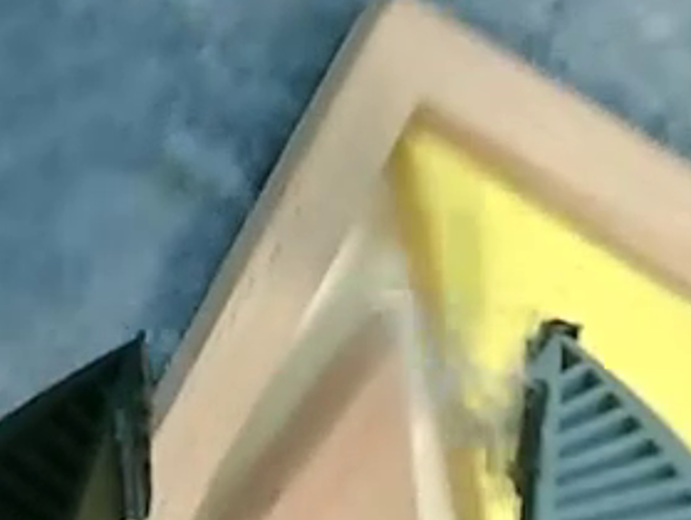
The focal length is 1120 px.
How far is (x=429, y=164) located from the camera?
0.435 feet

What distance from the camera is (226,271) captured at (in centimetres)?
13.2

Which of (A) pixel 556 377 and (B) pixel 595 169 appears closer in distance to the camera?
(A) pixel 556 377

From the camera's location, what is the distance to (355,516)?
0.145 metres

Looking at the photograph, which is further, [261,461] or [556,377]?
[261,461]

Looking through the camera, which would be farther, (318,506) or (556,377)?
(318,506)

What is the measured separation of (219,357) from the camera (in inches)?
5.09

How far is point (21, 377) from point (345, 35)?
0.057 m

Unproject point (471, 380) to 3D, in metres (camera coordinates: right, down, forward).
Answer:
(0.015, 0.015, 0.142)

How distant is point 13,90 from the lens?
125mm

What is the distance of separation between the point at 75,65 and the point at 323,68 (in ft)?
0.099

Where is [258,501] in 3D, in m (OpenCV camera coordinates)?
(-0.011, 0.030, 0.140)

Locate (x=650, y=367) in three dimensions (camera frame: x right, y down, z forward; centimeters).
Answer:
(3.8, 1.3, 14.7)

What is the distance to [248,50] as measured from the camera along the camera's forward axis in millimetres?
133

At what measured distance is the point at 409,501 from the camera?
14.7cm

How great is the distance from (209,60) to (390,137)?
0.023 m

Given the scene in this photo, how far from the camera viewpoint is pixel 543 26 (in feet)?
0.474

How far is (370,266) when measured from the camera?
13.9cm

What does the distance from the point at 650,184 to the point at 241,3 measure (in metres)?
0.054

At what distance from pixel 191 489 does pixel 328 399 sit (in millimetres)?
20

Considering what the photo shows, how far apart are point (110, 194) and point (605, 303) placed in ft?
0.204
